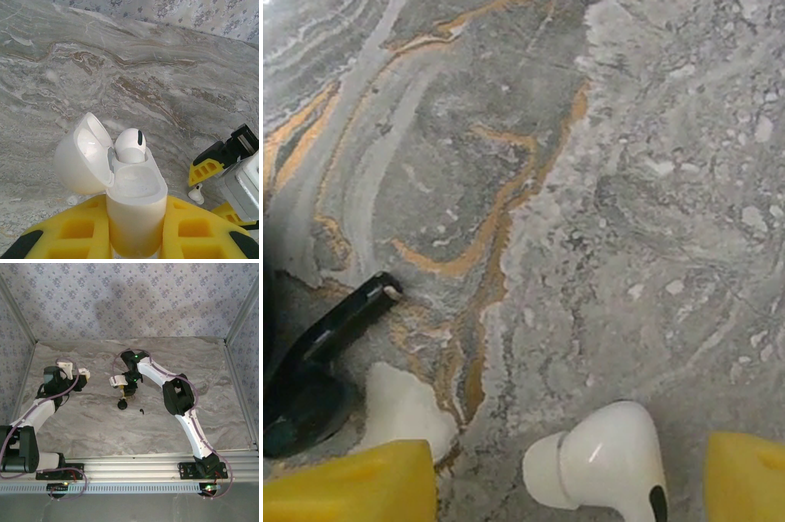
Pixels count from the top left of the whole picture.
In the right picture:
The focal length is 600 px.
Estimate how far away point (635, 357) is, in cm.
10.5
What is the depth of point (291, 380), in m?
0.095
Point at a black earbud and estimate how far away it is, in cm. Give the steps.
Location: (317, 383)
Opposite edges: (279, 457), (367, 281)
Size in pixels = sqrt((367 - 279)**2 + (457 - 281)**2) = 197 px
Actual size ~ 3.0 cm
Depth = focal length * actual size / size in pixels = 600 * 3.0 / 197 = 9.1 cm
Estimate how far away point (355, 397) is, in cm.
10.2
